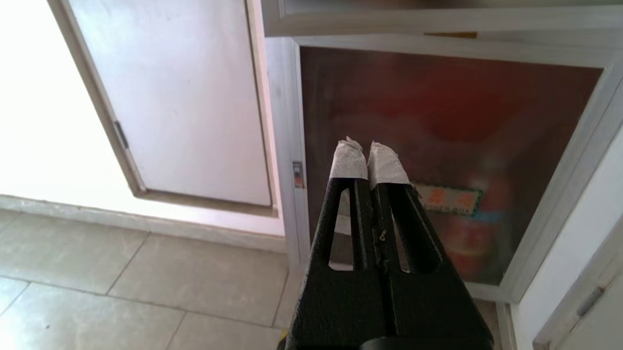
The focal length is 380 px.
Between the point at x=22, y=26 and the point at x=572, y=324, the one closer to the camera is the point at x=572, y=324.
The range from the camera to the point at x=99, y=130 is 126cm.
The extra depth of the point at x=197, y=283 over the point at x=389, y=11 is 82cm.
